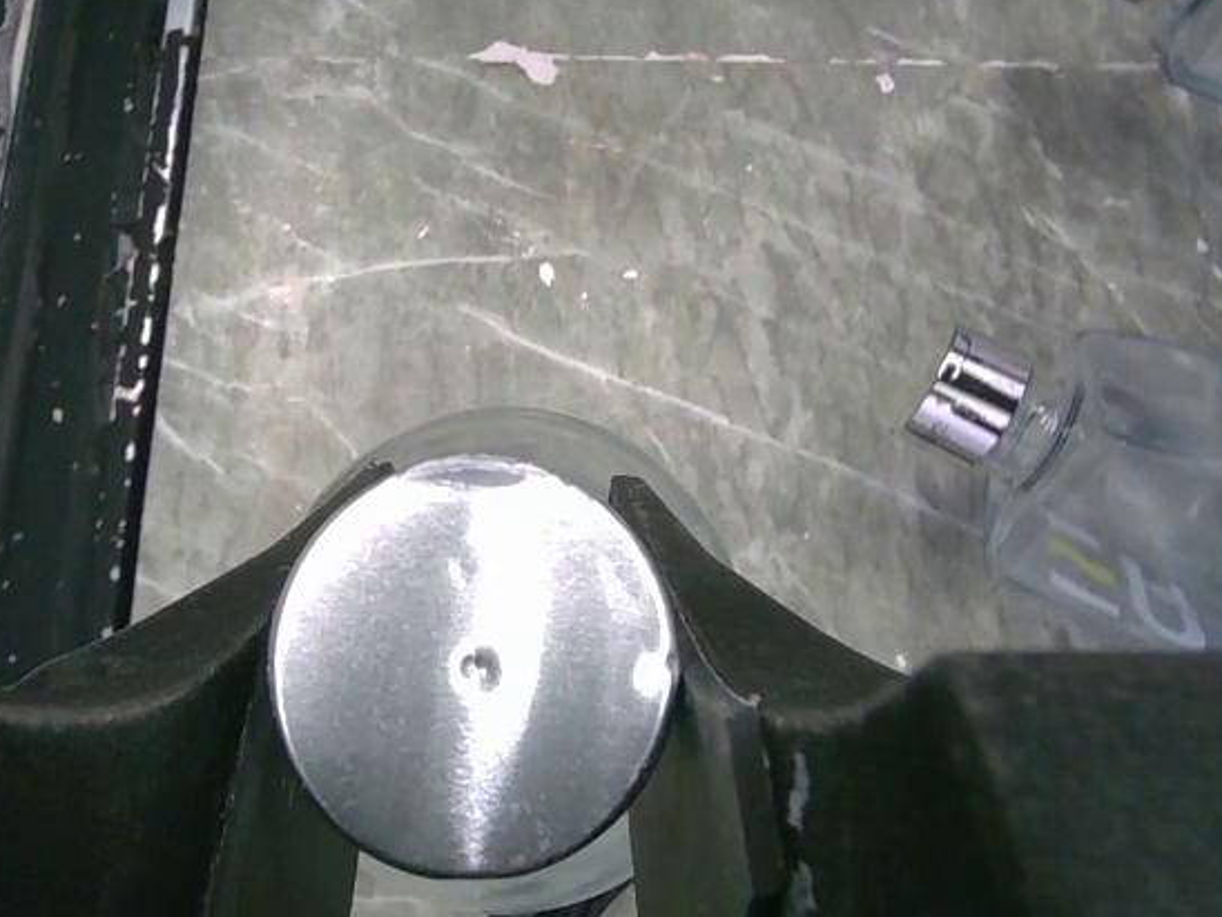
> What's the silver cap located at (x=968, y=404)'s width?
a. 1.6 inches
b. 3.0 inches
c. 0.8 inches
c
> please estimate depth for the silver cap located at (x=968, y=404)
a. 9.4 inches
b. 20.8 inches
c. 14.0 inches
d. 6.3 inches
a
